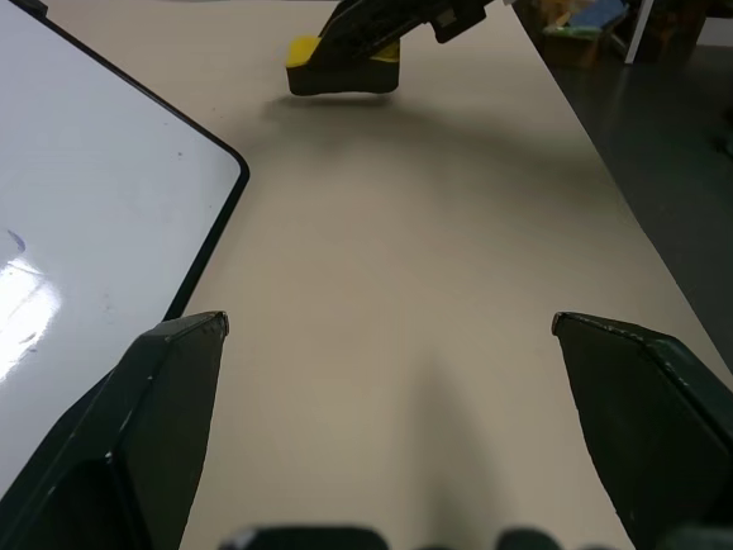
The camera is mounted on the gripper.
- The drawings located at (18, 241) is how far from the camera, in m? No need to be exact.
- 0.15 m.
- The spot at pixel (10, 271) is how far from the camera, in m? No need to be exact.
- 0.14 m.
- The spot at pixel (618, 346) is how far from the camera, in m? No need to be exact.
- 0.08 m.
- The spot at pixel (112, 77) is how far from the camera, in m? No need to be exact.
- 0.22 m.
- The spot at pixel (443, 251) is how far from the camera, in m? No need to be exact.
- 0.22 m.
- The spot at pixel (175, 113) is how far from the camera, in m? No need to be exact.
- 0.24 m.
